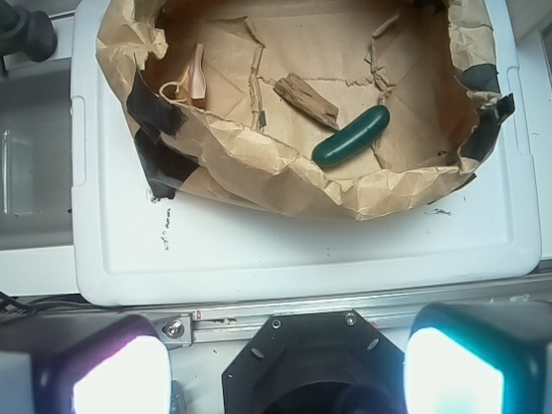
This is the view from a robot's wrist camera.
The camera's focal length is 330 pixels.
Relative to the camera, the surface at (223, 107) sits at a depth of 29 cm.
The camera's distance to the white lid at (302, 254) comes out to 28 cm.
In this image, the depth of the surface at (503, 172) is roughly 28 cm.
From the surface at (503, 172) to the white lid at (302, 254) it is 19 cm.
